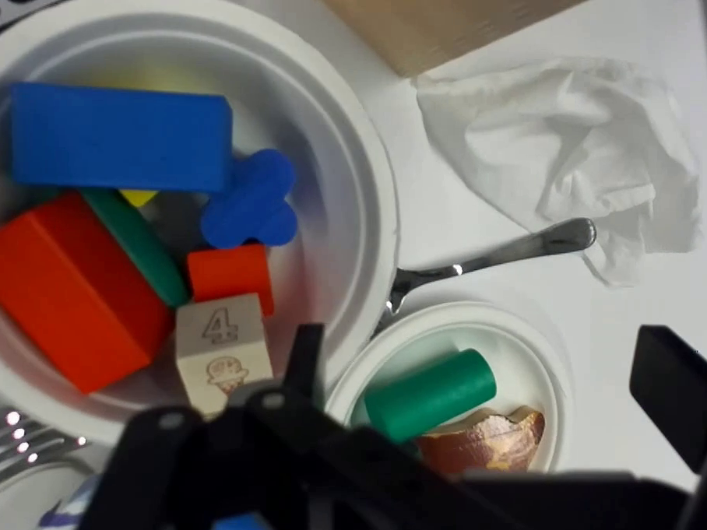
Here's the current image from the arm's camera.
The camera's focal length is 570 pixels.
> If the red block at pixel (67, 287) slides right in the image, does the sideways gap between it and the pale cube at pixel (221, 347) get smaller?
yes
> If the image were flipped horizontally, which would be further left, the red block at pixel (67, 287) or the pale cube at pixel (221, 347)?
the pale cube
